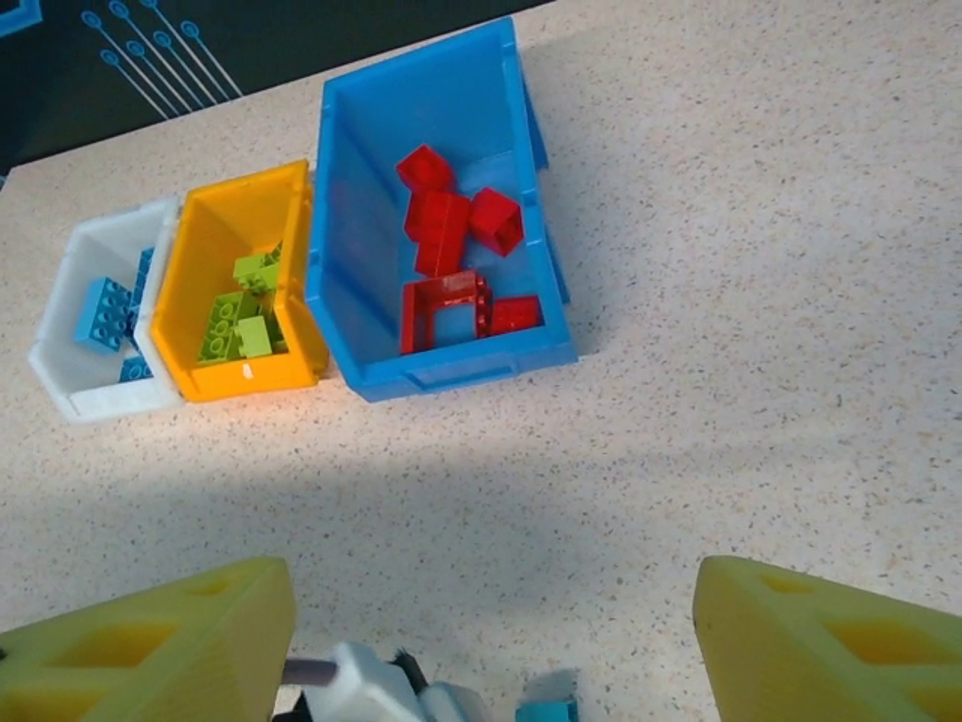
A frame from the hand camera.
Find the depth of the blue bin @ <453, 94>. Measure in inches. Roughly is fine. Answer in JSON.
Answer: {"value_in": 18}
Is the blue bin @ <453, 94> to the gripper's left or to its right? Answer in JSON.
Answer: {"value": "left"}
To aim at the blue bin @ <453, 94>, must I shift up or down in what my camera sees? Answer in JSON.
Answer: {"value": "up"}
